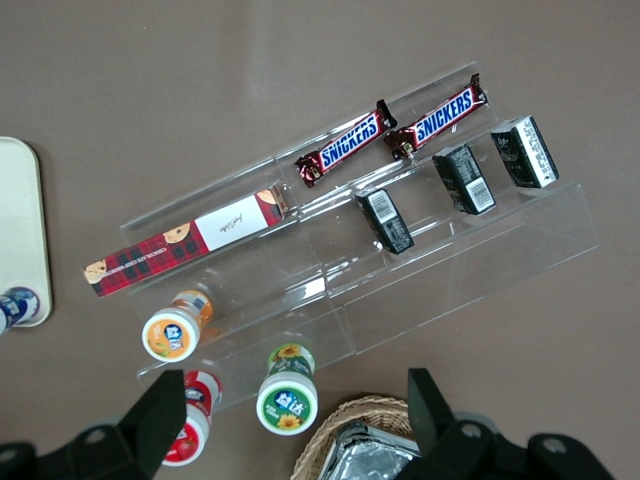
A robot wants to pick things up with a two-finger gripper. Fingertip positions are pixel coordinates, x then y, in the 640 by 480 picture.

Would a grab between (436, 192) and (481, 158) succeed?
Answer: Yes

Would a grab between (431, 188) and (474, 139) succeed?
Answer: Yes

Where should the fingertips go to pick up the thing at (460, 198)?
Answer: [[436, 204], [493, 171]]

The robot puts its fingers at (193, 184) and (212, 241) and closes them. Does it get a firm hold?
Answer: No

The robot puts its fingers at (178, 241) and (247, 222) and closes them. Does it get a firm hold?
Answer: No

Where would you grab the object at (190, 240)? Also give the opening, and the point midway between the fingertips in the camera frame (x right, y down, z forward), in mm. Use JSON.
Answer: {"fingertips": [[180, 219], [198, 261]], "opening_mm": 56, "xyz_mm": [-163, 0, 464]}

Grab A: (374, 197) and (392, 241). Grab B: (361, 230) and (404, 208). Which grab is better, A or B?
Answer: B

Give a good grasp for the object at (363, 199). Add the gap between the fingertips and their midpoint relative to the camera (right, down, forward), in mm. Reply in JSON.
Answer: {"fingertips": [[361, 229], [404, 207]], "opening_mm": 54, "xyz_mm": [65, -25, 433]}

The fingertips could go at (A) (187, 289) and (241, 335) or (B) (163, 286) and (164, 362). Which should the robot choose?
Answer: B

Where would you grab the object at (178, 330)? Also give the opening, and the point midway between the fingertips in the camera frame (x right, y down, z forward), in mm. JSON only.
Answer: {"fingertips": [[151, 303], [207, 348]], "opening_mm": 77, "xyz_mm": [-157, 93, 418]}

